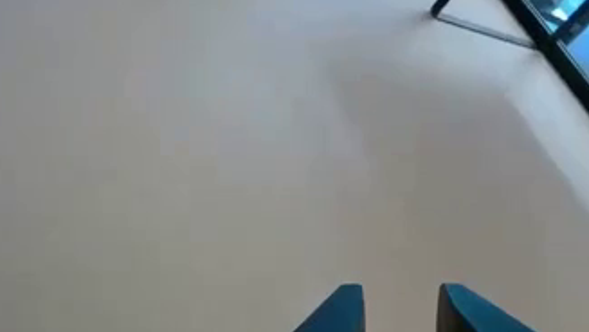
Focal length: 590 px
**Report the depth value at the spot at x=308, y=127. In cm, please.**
Approximately 32.9 centimeters

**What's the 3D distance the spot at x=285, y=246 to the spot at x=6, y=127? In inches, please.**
Approximately 4.6 inches

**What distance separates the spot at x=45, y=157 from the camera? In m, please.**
Approximately 0.230 meters

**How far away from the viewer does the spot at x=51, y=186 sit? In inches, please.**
Approximately 8.8 inches

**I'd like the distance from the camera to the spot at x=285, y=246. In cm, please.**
Approximately 25.9 centimeters

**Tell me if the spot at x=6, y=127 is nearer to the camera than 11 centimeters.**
No

